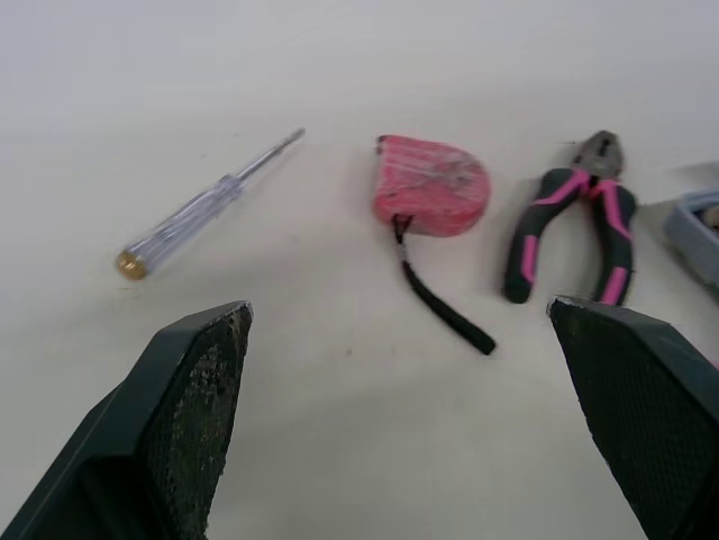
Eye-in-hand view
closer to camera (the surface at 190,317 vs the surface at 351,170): surface at 190,317
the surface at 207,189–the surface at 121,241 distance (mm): 44
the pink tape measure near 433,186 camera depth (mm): 211
